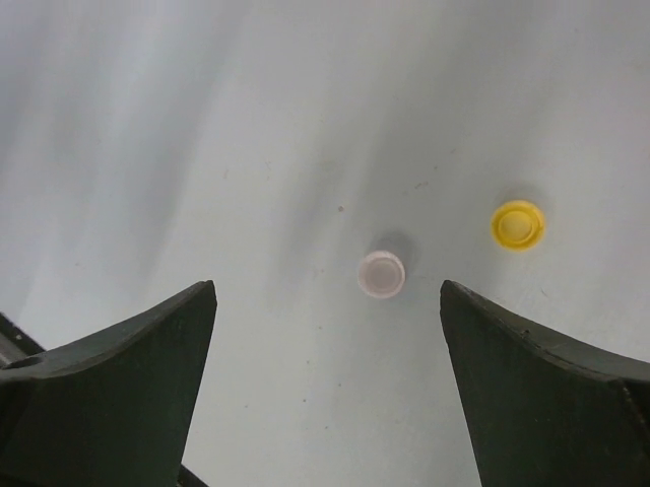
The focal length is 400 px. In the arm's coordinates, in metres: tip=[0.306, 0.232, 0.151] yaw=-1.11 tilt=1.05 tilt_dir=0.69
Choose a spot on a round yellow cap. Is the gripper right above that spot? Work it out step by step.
Round yellow cap: pixel (518, 220)
Spot straight below the gripper: (399, 291)
Error right in the picture ≈ 0.076 m
Error up in the picture ≈ 0.043 m
Picture right, in the arm's axes = (cos(yaw), sin(yaw)) = (cos(-1.11), sin(-1.11)) = (0.445, -0.896)
Picture up, in the arm's axes = (-sin(yaw), cos(yaw)) = (0.896, 0.445)
Move = error right × picture right + error up × picture up = 0.076 × (0.445, -0.896) + 0.043 × (0.896, 0.445) = (0.072, -0.049) m
New position = tip + move = (0.306, 0.232) + (0.072, -0.049) = (0.378, 0.183) m
Distance to move = √(0.072² + (-0.049)²) = 0.087 m
Lined up (within 0.02 m)? 0.087 ≥ 0.02, so no
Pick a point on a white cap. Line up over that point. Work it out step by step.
White cap: pixel (382, 274)
Spot straight below the gripper: (399, 291)
Error right in the picture ≈ -0.012 m
Error up in the picture ≈ 0.012 m
Picture right, in the arm's axes = (cos(yaw), sin(yaw)) = (cos(-1.11), sin(-1.11)) = (0.445, -0.896)
Picture up, in the arm's axes = (-sin(yaw), cos(yaw)) = (0.896, 0.445)
Move = error right × picture right + error up × picture up = -0.012 × (0.445, -0.896) + 0.012 × (0.896, 0.445) = (0.005, 0.016) m
New position = tip + move = (0.306, 0.232) + (0.005, 0.016) = (0.311, 0.248) m
Distance to move = √(0.005² + 0.016²) = 0.017 m
Lined up before the move (within 0.02 m)? 0.017 < 0.02, so yes
